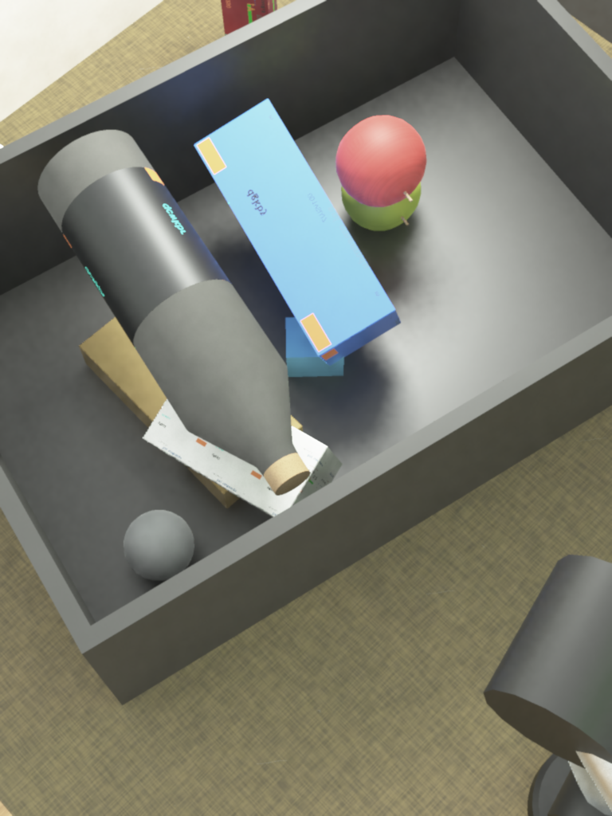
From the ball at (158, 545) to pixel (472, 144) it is 0.50 metres.
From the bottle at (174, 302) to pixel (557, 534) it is 0.38 metres.
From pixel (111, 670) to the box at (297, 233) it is 0.38 metres.
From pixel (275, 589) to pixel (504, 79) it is 0.54 metres.
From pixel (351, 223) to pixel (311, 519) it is 0.39 metres.
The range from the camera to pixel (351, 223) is 1.16 metres.
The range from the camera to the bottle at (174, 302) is 0.91 metres.
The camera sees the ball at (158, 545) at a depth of 0.98 metres.
